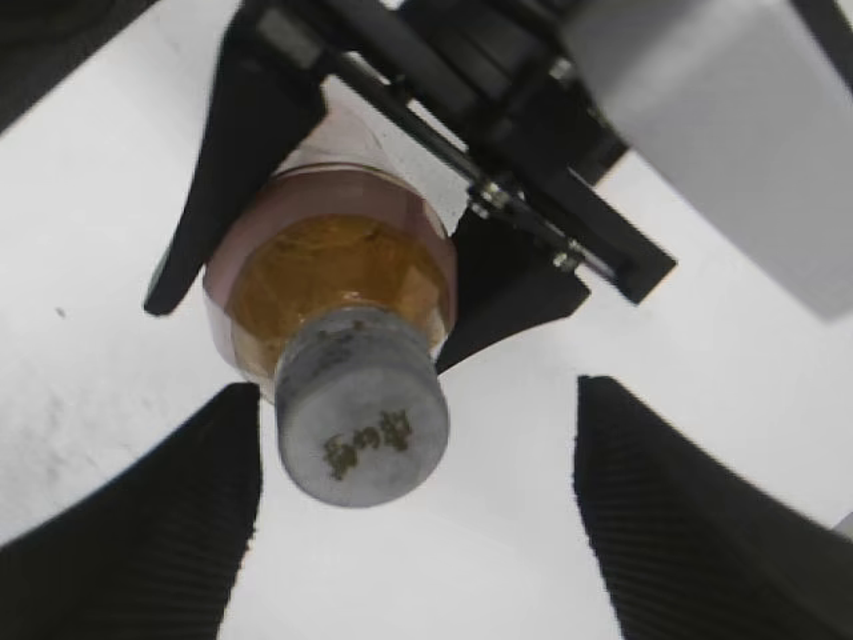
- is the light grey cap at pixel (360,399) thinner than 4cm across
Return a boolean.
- true
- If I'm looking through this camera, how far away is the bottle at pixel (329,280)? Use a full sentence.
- Seen from the camera, the bottle at pixel (329,280) lies at a depth of 13.7cm.
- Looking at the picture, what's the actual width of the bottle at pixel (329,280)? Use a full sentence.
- The estimated width of the bottle at pixel (329,280) is 5.8cm.
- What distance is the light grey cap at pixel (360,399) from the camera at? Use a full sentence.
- The range from the camera to the light grey cap at pixel (360,399) is 10.7cm.
